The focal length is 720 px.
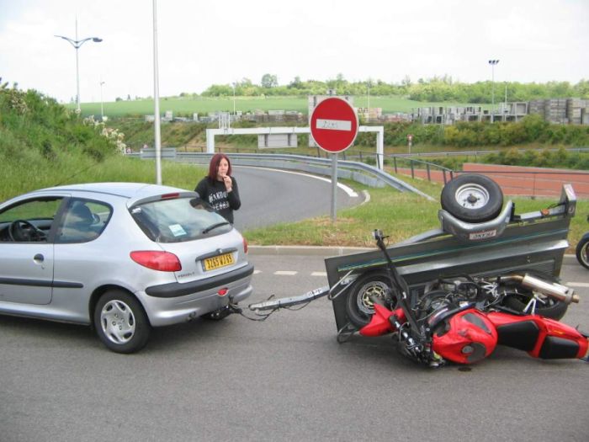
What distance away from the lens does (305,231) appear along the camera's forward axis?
11992 mm

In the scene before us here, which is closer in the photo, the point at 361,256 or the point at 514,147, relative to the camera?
the point at 361,256

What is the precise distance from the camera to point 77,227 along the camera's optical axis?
6.64 m

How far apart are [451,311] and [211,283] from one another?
83.5 inches

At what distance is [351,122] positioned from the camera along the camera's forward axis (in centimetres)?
1162

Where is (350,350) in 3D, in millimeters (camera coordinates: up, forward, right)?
(-1148, 6383, 496)

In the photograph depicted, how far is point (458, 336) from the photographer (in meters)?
5.46

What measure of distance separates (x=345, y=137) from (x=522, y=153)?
1815 inches

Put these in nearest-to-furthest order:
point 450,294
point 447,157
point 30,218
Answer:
point 450,294, point 30,218, point 447,157

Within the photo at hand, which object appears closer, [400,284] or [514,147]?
[400,284]

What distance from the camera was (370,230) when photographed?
1180 centimetres

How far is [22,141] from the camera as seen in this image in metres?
22.4

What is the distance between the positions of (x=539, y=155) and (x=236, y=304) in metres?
47.5

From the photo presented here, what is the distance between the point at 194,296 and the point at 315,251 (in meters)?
5.06

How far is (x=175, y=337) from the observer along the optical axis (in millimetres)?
6930

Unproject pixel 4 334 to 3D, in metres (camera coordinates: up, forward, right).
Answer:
(-1.10, 6.95, -2.80)

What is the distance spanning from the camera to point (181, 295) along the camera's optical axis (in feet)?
20.1

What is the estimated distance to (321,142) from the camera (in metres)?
11.6

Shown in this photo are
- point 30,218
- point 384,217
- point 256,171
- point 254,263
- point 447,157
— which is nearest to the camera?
point 30,218

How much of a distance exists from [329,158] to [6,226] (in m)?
28.8

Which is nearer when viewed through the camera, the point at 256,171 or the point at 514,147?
the point at 256,171

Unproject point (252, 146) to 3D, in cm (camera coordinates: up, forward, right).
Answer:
(761, 7319, -432)

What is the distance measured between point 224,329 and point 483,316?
271cm
